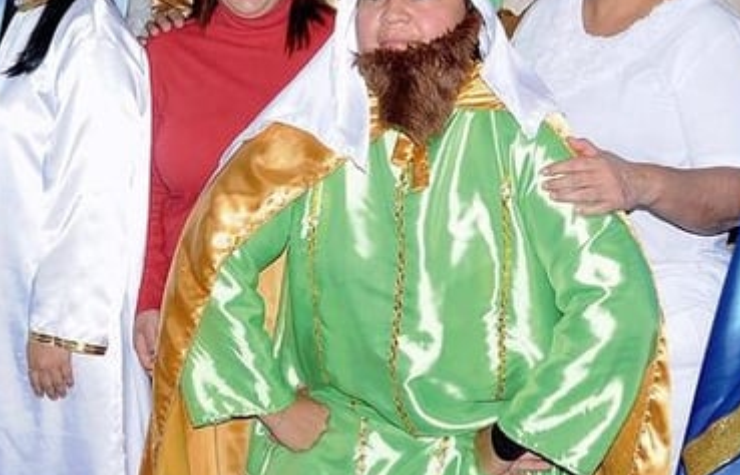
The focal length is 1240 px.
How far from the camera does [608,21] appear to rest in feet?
9.19

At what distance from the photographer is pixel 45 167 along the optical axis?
2818mm

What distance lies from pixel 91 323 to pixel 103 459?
14.0 inches

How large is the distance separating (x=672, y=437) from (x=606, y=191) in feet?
2.04

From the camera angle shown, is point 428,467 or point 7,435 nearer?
point 428,467

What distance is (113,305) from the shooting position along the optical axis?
2770 mm

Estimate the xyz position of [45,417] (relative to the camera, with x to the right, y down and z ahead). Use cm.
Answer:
(-77, 43, 289)

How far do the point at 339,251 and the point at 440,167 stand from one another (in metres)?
0.24

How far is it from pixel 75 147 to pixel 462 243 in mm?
970

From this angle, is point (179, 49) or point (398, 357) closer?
point (398, 357)

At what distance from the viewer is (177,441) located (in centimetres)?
258

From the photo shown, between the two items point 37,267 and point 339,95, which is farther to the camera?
point 37,267

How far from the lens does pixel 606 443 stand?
2290 millimetres

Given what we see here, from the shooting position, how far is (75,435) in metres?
2.88

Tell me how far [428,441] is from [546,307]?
341 millimetres

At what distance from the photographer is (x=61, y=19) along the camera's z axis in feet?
9.26

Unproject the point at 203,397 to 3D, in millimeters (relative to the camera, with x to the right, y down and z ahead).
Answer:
(-323, 311, 2410)

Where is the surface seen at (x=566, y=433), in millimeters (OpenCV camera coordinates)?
(342, 345, 2275)

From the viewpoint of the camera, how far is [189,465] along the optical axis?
102 inches

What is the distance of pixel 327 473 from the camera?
2.42m

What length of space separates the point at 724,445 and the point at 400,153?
2.76 ft
